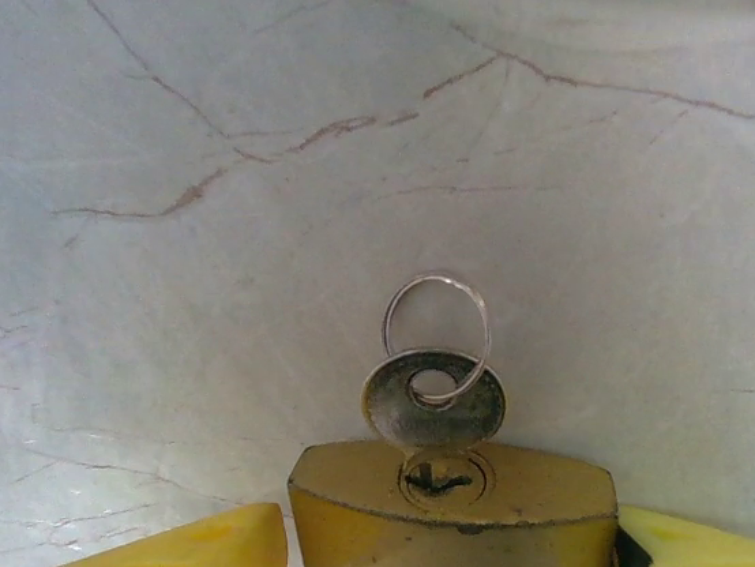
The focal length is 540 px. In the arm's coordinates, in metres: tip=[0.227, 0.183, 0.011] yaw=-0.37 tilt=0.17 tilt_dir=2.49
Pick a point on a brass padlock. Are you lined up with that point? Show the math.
Brass padlock: pixel (446, 539)
Where the gripper would land: (438, 531)
Offset right in the picture ≈ 0.003 m
Offset up in the picture ≈ 0.013 m
Picture right, in the arm's axes = (cos(yaw), sin(yaw)) = (cos(-0.37), sin(-0.37)) = (0.932, -0.362)
Picture up, in the arm's axes = (-sin(yaw), cos(yaw)) = (0.362, 0.932)
Move = offset right · picture right + offset up · picture up = 0.003 · (0.932, -0.362) + 0.013 · (0.362, 0.932) = (0.008, 0.011) m
Target = tip + move = (0.227, 0.183) + (0.008, 0.011) = (0.235, 0.194) m
Distance to move = √(0.008² + 0.011²) = 0.014 m
Lined up (within 0.02 m)? 0.014 < 0.02, so yes
